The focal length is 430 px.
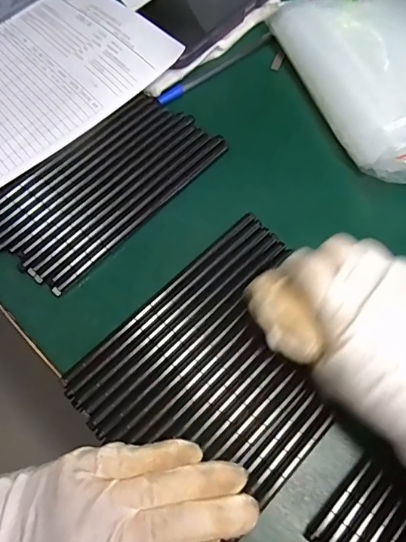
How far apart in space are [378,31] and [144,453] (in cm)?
39.2

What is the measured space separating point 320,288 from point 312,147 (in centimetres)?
17.0

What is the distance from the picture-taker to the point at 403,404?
0.683 ft

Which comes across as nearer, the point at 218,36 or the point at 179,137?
the point at 179,137

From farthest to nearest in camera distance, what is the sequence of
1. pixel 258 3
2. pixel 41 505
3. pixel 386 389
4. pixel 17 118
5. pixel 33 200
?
pixel 258 3 → pixel 17 118 → pixel 33 200 → pixel 41 505 → pixel 386 389

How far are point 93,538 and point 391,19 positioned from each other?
45.8cm

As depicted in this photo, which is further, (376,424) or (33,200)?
(33,200)

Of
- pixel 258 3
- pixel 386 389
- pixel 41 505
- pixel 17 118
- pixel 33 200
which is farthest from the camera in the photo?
pixel 258 3

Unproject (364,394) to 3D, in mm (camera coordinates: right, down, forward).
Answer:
(81, 62, 218)

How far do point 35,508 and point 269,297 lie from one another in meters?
0.17

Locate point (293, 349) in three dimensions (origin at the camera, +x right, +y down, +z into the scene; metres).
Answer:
(0.049, 0.042, 0.236)

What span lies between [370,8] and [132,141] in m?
0.26

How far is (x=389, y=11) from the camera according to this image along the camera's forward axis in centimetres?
39.6

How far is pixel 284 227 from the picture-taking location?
0.36 metres

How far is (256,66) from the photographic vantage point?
390 mm

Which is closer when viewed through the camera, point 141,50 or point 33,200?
point 33,200

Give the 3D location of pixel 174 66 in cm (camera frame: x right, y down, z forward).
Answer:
(-2.4, -17.3, 36.8)

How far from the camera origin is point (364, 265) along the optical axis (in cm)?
23.7

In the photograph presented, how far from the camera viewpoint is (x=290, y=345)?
0.24 meters

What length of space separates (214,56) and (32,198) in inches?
8.22

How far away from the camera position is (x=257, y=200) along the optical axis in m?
0.36

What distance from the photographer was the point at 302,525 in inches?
9.54

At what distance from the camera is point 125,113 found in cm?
35.9
